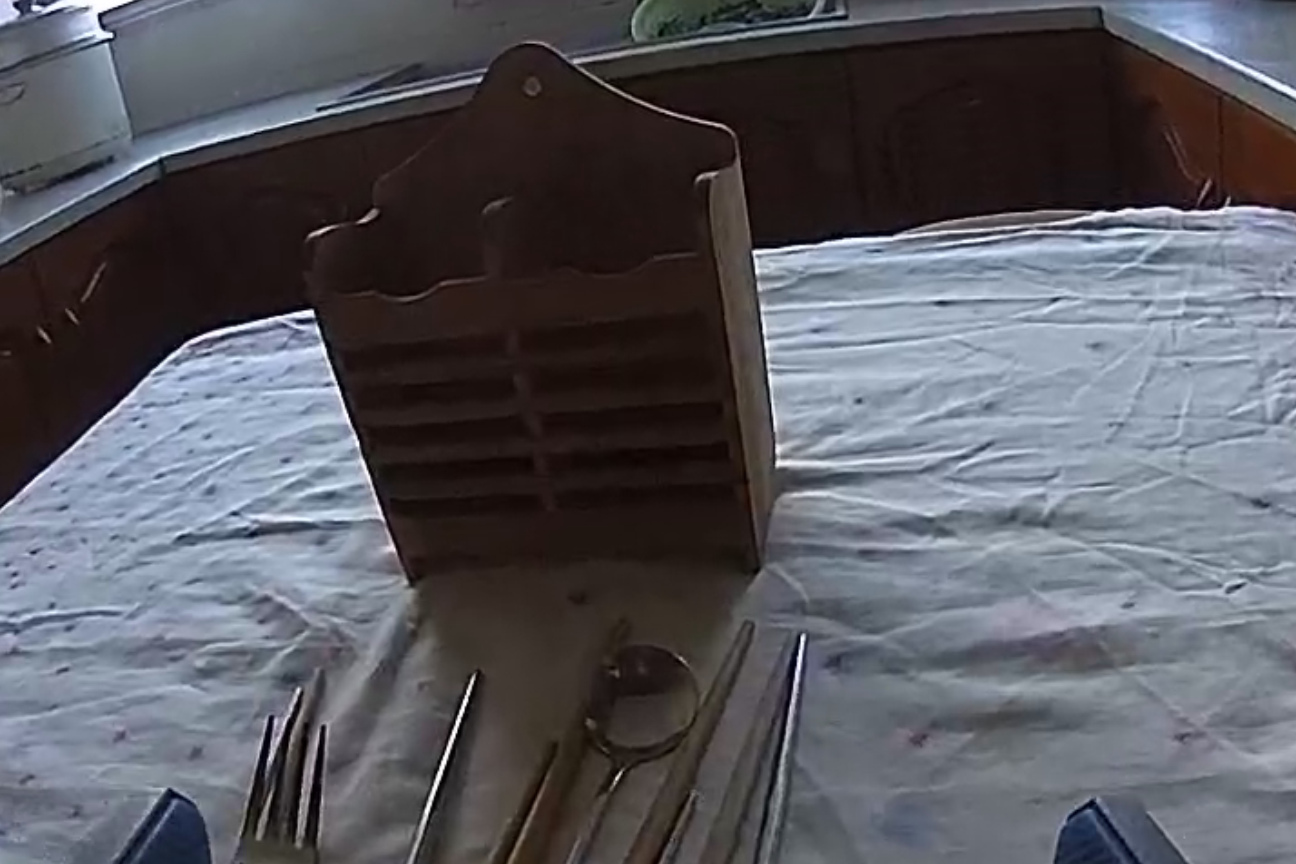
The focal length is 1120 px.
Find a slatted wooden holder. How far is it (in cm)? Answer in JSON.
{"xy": [558, 367], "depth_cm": 37.7}
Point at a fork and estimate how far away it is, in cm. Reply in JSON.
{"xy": [274, 859], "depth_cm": 30.3}
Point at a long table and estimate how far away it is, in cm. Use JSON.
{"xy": [1238, 512], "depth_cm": 36.3}
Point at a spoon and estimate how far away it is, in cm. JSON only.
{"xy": [641, 696], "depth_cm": 32.4}
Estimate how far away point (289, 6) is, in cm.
207.4
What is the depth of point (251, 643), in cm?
41.1
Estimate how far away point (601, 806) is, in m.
0.305
